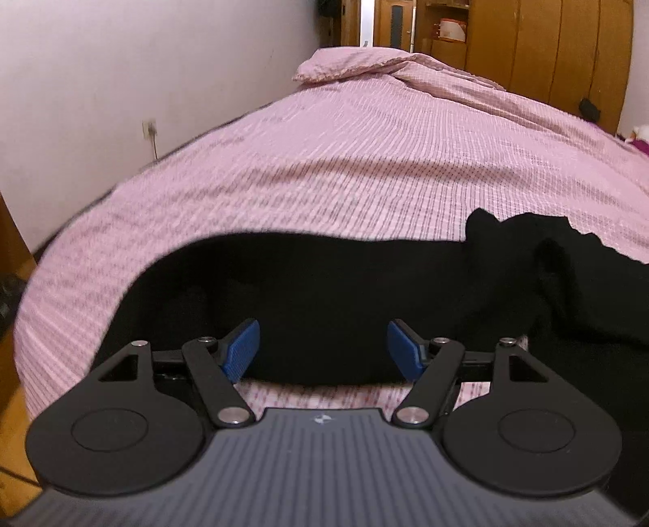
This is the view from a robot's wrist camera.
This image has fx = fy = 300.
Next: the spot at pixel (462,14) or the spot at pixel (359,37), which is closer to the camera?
the spot at pixel (462,14)
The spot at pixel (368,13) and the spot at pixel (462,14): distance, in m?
0.97 m
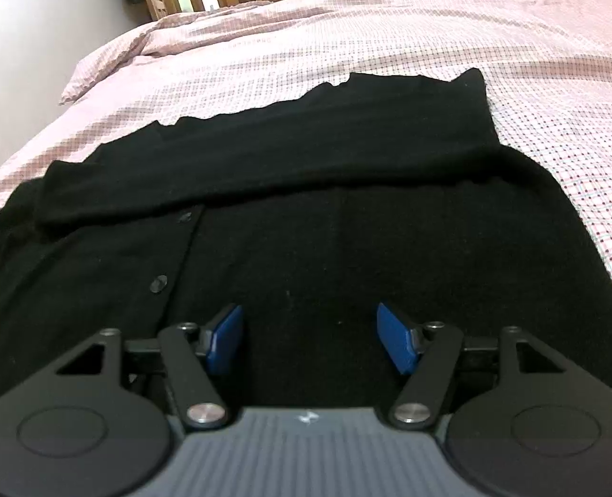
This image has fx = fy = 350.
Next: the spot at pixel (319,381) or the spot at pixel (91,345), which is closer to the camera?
the spot at pixel (91,345)
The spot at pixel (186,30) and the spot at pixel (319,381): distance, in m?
1.09 m
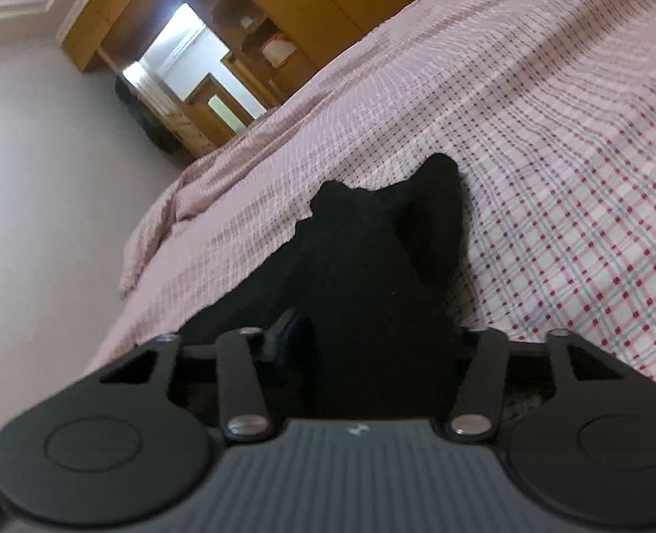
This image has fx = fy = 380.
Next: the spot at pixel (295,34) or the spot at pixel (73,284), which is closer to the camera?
the spot at pixel (73,284)
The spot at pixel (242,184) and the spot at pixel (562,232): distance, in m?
0.79 m
